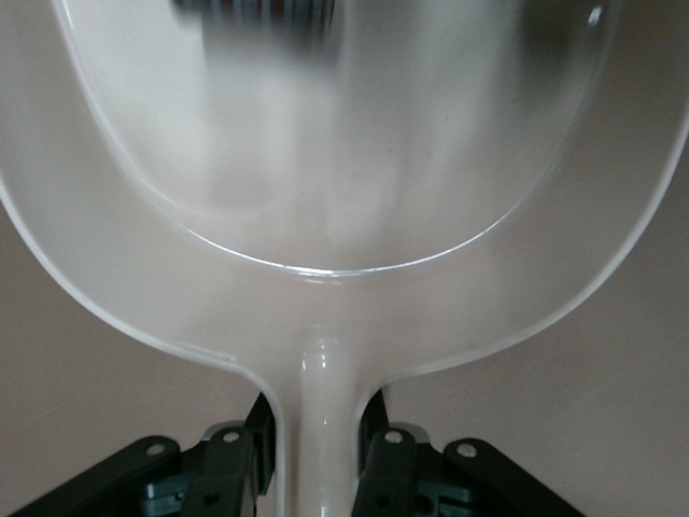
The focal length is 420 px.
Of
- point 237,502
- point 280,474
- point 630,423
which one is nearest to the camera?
point 237,502

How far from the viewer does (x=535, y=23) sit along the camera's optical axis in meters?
0.172

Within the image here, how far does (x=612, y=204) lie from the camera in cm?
16.4

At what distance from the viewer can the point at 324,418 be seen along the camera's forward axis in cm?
14.7

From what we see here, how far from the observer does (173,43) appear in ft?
0.569

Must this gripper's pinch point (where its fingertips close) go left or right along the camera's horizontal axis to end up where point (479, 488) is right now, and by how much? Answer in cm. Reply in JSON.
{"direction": "right", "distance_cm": 4.1}

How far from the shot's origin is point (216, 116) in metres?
0.184

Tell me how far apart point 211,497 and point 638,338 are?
0.197 metres

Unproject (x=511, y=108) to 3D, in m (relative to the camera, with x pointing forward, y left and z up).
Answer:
(0.184, -0.073, 0.069)

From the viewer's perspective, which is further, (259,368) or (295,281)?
(295,281)

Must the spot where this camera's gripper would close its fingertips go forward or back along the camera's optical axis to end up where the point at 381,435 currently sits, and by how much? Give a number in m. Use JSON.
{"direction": "back", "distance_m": 0.047}

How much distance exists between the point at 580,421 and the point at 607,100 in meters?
0.152

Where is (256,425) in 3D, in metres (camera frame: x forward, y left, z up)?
(0.126, 0.028, -0.050)

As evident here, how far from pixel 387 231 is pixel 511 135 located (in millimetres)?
70

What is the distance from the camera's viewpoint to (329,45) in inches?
6.96

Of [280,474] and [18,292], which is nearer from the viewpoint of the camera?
[280,474]

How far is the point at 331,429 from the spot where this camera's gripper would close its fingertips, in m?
0.020

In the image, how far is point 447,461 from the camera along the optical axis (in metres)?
0.108

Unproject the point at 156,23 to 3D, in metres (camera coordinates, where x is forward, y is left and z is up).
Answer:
(0.170, 0.078, 0.098)

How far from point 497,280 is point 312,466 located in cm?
10.3

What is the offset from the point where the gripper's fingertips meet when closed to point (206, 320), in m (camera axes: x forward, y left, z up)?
(0.001, 0.046, 0.039)

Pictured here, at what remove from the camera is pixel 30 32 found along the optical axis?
0.493 ft

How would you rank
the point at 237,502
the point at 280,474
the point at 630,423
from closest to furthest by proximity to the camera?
1. the point at 237,502
2. the point at 280,474
3. the point at 630,423

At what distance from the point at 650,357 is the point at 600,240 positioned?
78 mm

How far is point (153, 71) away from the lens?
6.98 inches

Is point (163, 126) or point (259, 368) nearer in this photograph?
point (259, 368)

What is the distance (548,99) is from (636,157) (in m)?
0.044
